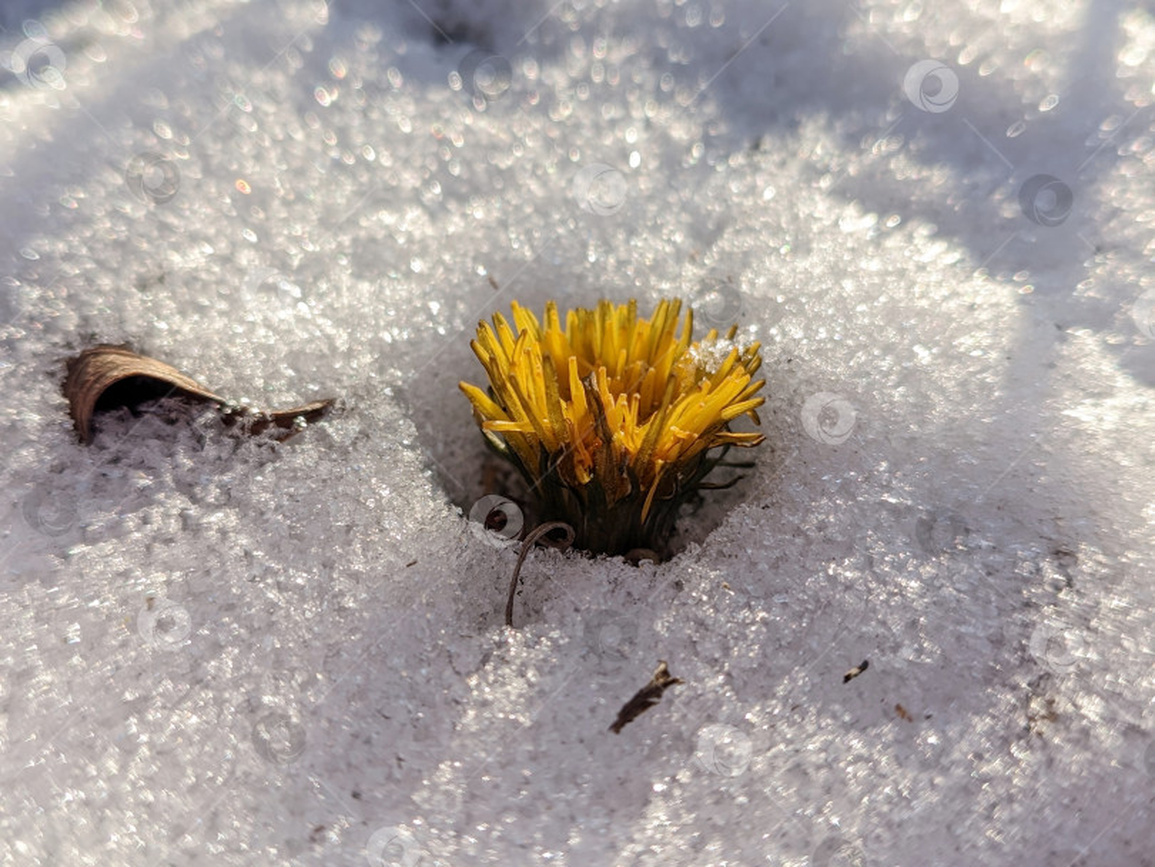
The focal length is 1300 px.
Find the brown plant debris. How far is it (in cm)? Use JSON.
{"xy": [161, 381], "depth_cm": 13.3}
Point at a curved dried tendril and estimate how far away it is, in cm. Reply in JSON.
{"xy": [525, 552], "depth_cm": 12.8}
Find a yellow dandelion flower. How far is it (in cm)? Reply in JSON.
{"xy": [612, 414], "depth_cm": 12.3}
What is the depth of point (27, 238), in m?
0.14
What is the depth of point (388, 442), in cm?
13.6
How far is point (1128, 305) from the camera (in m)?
0.14
